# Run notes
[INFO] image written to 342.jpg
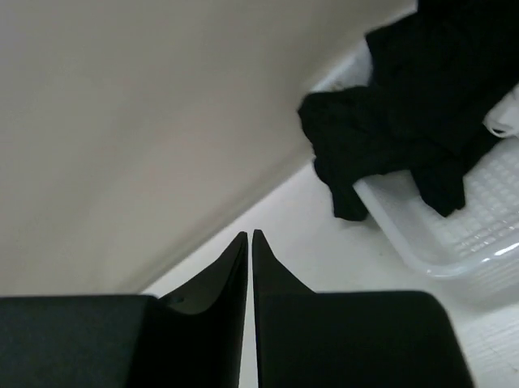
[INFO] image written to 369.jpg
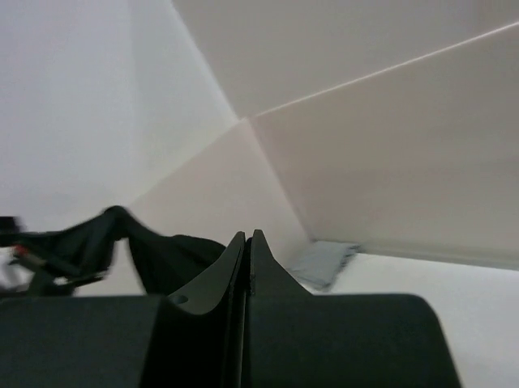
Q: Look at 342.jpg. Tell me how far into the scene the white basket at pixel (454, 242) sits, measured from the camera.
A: Along the camera's viewing axis, the white basket at pixel (454, 242) is 37.6 centimetres out.
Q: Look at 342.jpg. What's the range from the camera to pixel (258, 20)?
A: Pixel (258, 20) sits 40.9 centimetres from the camera.
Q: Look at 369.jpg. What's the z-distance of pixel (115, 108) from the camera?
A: The distance from the camera to pixel (115, 108) is 81.7 centimetres.
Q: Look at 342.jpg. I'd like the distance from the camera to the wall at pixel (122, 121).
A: Along the camera's viewing axis, the wall at pixel (122, 121) is 46.5 centimetres out.
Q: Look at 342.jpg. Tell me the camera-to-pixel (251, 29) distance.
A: In camera coordinates, pixel (251, 29) has a depth of 41.5 centimetres.
